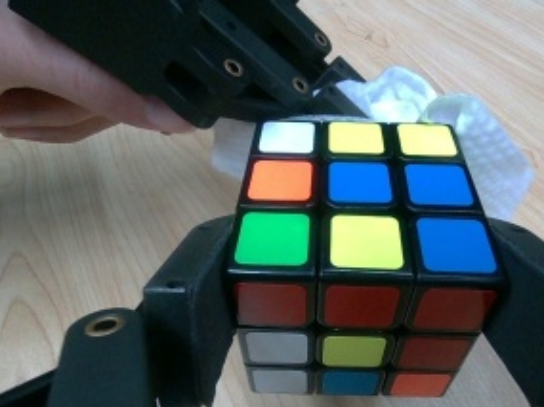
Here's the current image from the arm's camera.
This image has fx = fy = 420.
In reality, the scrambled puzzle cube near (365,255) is 51 mm wide.
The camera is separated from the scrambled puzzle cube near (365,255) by 78 mm.
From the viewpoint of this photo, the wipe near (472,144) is 129 mm away.
